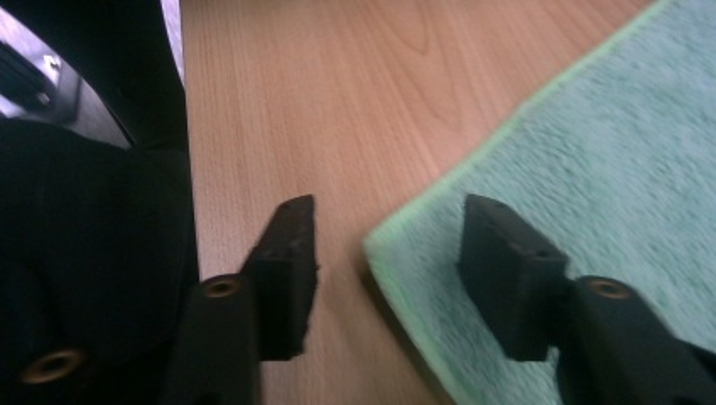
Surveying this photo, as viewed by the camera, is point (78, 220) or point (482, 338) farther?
point (78, 220)

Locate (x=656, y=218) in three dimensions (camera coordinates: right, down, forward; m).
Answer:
(0.093, 0.005, 0.114)

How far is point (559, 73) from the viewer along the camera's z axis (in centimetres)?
14.0

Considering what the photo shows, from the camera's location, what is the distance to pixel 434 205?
0.405 feet

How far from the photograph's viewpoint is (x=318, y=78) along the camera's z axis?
15.1cm

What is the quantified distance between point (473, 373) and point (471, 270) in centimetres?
3.4

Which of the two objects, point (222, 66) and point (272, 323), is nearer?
point (272, 323)

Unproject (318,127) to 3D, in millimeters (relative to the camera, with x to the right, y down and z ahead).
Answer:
(-15, -29, 141)

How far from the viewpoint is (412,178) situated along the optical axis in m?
0.128

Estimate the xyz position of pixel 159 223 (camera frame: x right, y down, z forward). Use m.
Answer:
(-0.087, 0.009, 0.160)

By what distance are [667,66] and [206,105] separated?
18.0 cm

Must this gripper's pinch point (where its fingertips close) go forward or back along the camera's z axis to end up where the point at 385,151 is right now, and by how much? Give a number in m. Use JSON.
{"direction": "forward", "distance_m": 0.022}

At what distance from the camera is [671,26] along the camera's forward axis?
144 mm

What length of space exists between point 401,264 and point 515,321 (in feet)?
0.158

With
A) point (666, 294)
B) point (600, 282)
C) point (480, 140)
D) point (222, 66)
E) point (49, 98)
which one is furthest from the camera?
point (49, 98)

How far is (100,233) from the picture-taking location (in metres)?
0.150

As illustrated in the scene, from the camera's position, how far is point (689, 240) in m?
0.110

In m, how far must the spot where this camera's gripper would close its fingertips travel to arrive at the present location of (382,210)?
0.013

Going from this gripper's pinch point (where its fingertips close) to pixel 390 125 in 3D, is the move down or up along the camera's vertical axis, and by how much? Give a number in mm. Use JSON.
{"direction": "up", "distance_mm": 35}

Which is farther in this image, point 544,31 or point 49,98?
point 49,98

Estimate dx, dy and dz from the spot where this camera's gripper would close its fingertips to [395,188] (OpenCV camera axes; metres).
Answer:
(0.005, -0.011, 0.015)

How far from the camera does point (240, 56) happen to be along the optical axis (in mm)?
161

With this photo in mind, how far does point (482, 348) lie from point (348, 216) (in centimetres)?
5.7

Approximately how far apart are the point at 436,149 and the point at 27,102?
115.3cm

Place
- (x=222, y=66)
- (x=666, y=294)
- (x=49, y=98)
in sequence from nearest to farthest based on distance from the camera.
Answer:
(x=666, y=294), (x=222, y=66), (x=49, y=98)

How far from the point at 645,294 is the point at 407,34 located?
127mm

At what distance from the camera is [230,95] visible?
0.153 meters
